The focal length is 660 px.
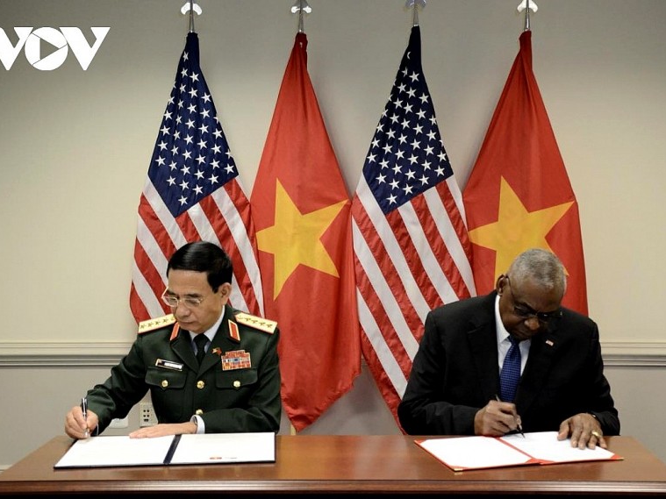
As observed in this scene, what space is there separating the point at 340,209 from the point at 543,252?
1462mm

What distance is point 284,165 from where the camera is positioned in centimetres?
333

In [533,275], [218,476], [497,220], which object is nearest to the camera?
[218,476]

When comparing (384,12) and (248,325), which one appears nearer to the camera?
(248,325)

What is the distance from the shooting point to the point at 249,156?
348cm

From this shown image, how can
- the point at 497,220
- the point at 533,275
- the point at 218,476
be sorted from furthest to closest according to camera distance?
the point at 497,220 > the point at 533,275 > the point at 218,476

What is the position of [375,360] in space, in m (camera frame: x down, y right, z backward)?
(0.55, 0.21, -3.28)

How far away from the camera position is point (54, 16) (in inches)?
135

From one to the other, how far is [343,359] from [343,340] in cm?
9

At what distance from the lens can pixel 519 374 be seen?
2148 mm

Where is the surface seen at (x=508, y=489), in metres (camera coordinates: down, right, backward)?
(0.57, 0.41, -1.56)

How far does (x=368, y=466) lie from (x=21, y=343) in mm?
2482

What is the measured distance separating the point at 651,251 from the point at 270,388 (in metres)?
2.27

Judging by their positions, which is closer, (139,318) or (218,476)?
(218,476)

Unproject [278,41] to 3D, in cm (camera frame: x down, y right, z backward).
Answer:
(-109, -28, -346)

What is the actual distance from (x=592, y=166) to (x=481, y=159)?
2.03 ft

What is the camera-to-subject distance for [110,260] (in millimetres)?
3482

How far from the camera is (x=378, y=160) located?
3.32m

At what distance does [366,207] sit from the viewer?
3.31 m

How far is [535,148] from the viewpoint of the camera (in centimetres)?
326

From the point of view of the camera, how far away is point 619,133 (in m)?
3.43

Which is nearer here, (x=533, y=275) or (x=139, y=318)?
(x=533, y=275)

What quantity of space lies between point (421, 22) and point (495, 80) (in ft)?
1.61
